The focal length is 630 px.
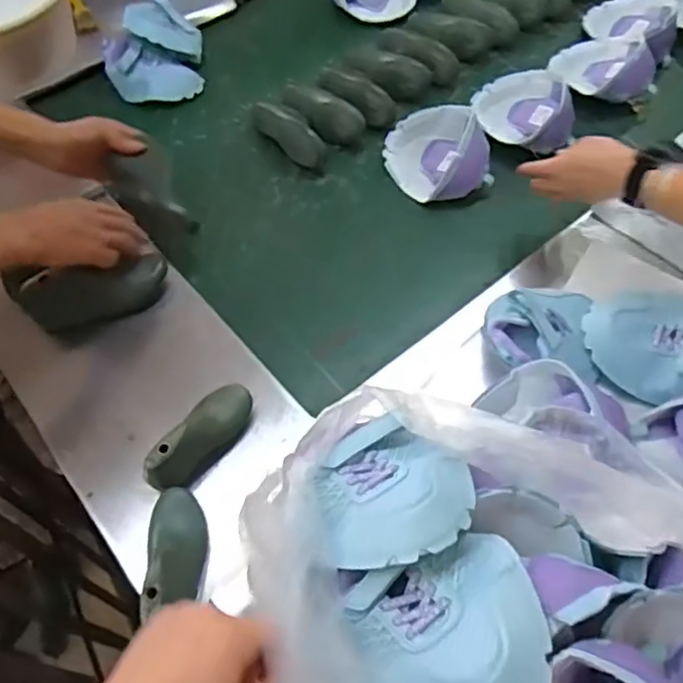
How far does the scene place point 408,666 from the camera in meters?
0.385

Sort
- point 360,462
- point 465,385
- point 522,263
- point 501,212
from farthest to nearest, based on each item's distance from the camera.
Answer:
point 501,212, point 522,263, point 465,385, point 360,462

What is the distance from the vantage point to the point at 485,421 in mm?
509

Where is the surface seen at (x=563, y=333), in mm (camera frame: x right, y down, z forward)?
(248, -9, 705)

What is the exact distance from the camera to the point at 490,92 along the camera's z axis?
1020mm

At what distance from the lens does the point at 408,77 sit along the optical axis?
1.028 meters

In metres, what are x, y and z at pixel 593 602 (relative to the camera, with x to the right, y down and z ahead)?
(0.164, 0.169, 0.409)

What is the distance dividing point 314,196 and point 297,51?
36.6 centimetres

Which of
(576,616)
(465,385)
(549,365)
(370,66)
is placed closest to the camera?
(576,616)

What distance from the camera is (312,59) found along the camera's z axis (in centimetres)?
112.4

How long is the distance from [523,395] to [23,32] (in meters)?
0.947

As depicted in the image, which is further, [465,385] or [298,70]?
[298,70]

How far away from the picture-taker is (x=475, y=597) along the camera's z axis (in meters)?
0.406

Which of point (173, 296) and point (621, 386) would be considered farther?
point (173, 296)

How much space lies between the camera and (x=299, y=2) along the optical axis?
1.211 meters

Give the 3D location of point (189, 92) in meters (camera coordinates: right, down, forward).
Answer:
(-0.254, -0.416, 1.054)

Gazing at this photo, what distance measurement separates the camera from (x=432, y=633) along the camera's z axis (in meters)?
0.398

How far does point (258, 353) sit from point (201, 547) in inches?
9.74

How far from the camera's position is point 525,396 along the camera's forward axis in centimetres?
66.5

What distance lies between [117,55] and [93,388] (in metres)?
0.562

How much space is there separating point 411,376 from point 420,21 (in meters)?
0.711

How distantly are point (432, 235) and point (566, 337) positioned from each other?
30.0 cm

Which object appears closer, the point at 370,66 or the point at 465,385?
the point at 465,385
